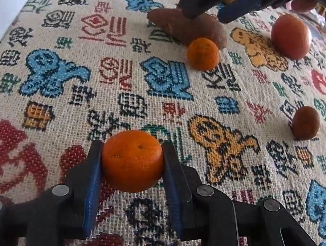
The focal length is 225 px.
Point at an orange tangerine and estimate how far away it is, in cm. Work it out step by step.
Location: (132, 161)
Edges: (102, 163), (164, 159)
Size in the image = sqrt((164 - 102)^2 + (163 - 159)^2) = 62 px
True size ≈ 2.9 cm
Distance = focal length * true size / size in the image = 225 * 2.9 / 62 = 10.5 cm
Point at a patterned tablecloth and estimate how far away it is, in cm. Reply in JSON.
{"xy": [119, 82], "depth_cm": 18.0}
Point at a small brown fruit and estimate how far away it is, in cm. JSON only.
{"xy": [306, 123], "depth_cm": 15.0}
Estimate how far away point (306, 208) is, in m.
0.12
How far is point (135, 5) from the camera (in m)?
0.28
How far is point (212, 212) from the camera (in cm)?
6.3
